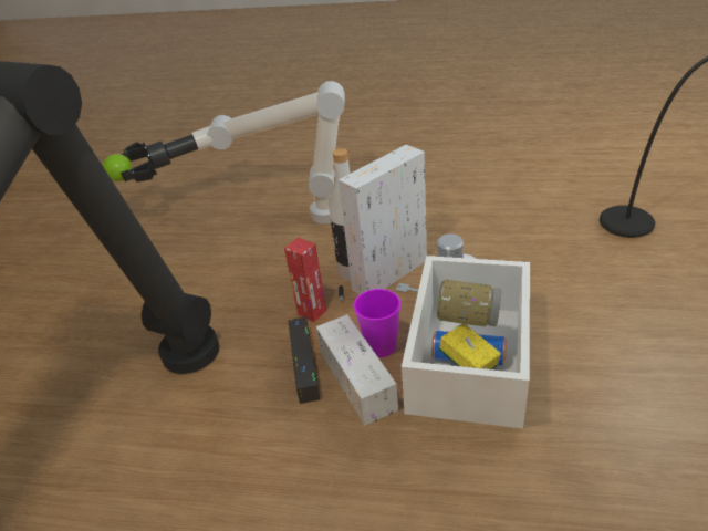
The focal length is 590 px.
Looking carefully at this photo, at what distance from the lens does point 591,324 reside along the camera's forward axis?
115.9 cm

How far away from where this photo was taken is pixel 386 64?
2427 millimetres

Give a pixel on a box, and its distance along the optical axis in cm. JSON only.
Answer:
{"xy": [305, 279], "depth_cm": 117.1}

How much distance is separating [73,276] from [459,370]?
100.1 cm

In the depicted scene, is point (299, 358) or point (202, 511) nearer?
point (202, 511)

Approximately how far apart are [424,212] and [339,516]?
65.2 cm

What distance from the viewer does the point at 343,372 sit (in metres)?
1.03

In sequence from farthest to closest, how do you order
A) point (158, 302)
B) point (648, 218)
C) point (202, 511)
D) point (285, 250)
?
point (648, 218) > point (285, 250) > point (158, 302) > point (202, 511)

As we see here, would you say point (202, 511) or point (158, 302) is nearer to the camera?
point (202, 511)

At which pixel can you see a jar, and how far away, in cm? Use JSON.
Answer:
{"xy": [468, 303], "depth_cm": 102.2}

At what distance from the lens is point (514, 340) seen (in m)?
1.14

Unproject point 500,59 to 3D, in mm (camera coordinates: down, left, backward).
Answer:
(-822, -585, -2359)

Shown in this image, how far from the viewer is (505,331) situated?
1.16 metres

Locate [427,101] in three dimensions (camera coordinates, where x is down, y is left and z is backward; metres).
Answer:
(-0.580, -0.261, -2.096)

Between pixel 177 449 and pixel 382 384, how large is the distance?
1.208 feet

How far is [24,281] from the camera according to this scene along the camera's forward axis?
4.777 feet

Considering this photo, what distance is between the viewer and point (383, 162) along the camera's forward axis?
1.18m

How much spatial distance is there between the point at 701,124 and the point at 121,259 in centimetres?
168.7

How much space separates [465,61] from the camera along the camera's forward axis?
237.6cm
